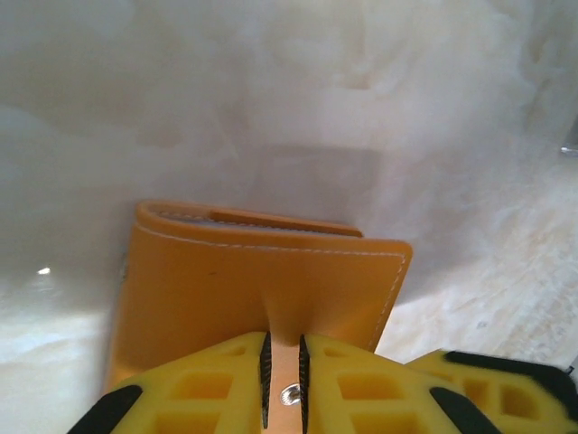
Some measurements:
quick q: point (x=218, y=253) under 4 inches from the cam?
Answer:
yes
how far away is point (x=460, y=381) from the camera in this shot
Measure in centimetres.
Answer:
11.9 centimetres
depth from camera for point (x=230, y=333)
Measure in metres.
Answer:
0.088 metres
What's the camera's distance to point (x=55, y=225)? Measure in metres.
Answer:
0.076 metres
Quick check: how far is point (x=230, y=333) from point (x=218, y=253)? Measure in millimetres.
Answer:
23 millimetres
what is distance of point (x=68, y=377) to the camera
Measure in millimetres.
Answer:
96 millimetres
